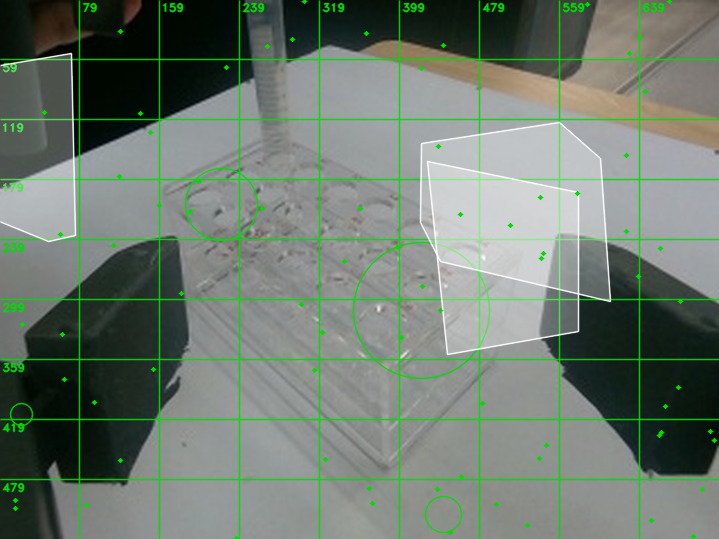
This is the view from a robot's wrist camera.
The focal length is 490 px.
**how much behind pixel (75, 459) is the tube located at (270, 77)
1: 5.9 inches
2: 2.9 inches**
1: 5.9 inches

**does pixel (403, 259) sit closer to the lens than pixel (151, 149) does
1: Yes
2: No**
1: Yes

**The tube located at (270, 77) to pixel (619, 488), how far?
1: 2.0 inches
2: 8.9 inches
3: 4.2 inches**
2: 8.9 inches

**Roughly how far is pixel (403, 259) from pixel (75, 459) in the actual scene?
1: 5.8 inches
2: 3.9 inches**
1: 5.8 inches

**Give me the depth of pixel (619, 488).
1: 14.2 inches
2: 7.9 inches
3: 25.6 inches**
2: 7.9 inches

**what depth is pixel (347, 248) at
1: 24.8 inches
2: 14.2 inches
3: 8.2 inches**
3: 8.2 inches

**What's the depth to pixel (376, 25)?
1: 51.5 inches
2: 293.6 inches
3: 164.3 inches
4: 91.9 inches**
1: 51.5 inches

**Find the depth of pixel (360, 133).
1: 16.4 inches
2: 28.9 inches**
1: 16.4 inches

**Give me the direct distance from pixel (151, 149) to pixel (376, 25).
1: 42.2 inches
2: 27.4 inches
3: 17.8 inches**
1: 42.2 inches

